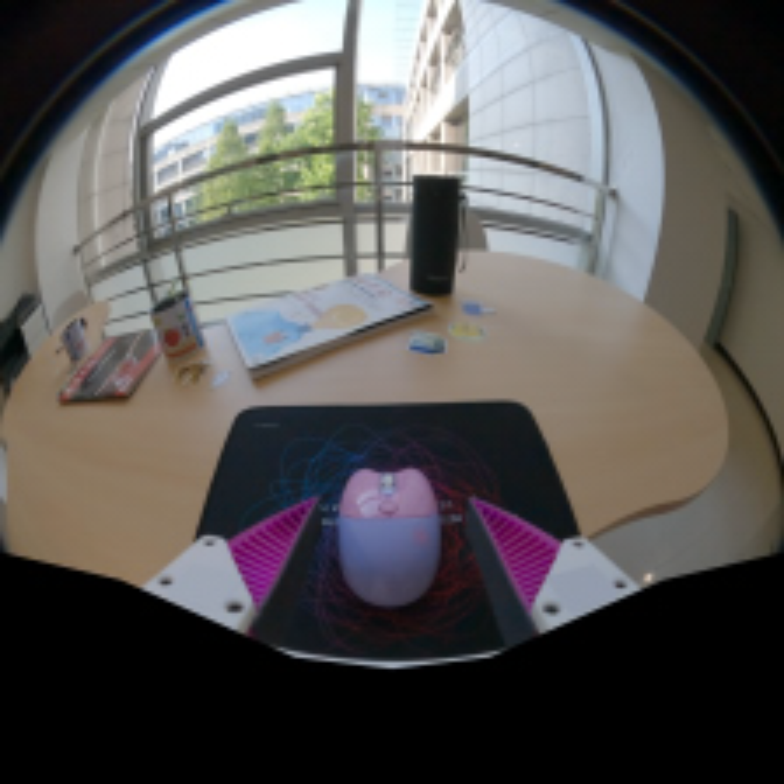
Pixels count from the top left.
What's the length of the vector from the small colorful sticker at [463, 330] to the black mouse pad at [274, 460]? 30.4 cm
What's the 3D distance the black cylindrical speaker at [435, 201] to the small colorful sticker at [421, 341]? 23.2 cm
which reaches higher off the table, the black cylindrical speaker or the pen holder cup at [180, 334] the black cylindrical speaker
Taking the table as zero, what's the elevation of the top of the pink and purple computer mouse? 4.4 cm
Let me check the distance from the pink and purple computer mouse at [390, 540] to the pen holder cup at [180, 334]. 38.9 cm
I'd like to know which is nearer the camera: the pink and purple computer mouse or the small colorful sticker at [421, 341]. the pink and purple computer mouse
